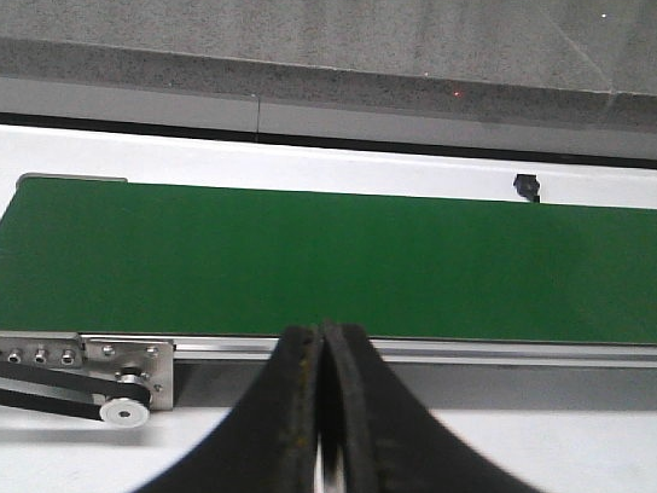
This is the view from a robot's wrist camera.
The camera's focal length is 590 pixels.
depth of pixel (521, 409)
approx. 425mm
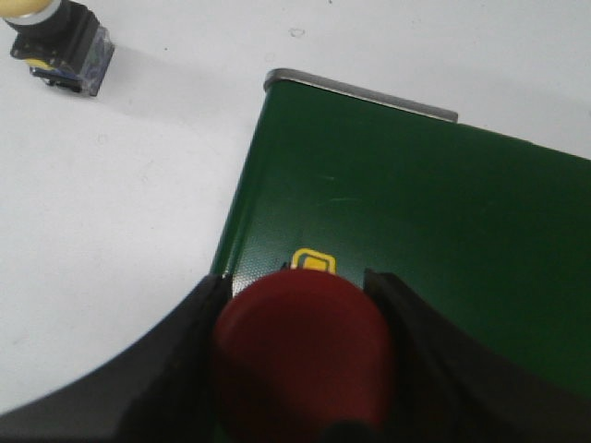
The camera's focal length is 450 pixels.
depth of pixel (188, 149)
approx. 253mm
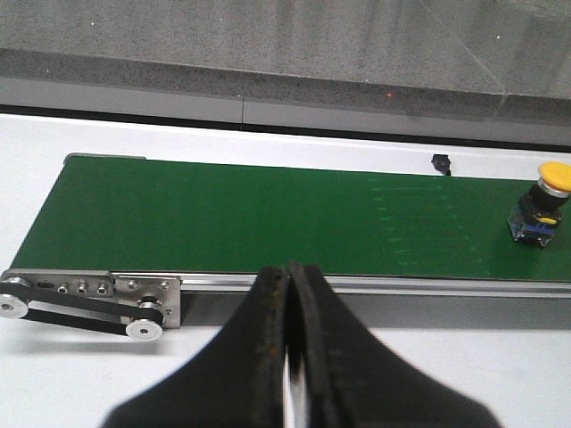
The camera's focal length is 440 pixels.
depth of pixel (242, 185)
approx. 442mm
